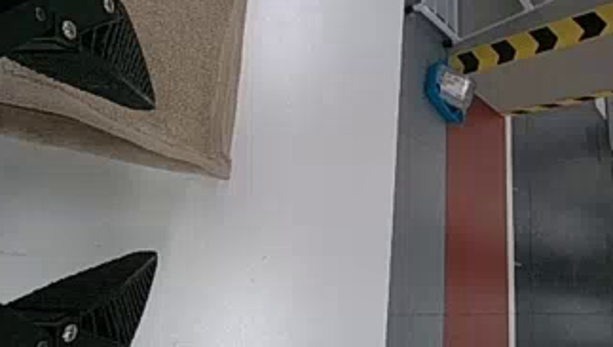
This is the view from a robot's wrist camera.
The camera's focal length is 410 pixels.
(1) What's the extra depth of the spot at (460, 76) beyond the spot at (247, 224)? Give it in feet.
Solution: The spot at (460, 76) sits 6.1 feet further back.
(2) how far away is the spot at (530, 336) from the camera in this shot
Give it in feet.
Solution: 9.3 feet, roughly.
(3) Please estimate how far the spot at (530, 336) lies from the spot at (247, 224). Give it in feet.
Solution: ~10.5 feet
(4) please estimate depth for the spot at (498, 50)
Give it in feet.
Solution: I'd estimate 7.1 feet.
